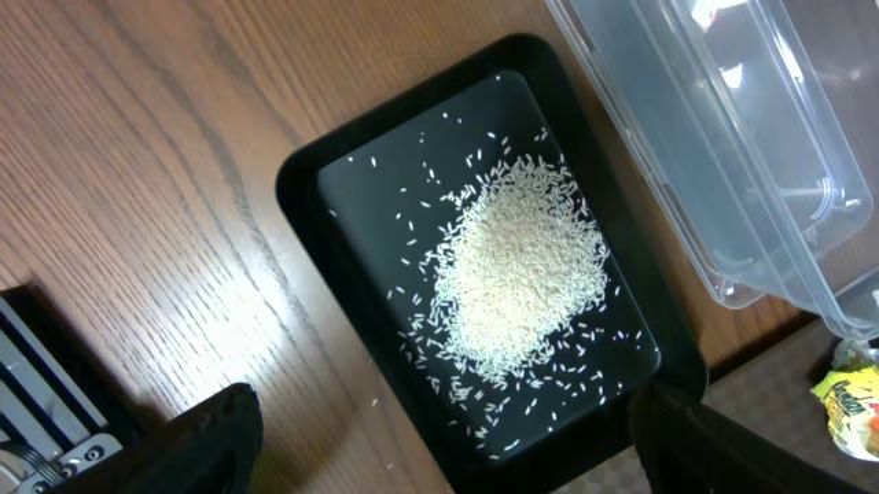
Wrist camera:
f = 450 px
Give the end-effector-frame move to the black tray seen at (504, 91), all three parts. (in inches)
right: 1.6 in / up: 1.4 in / forward: 9.7 in
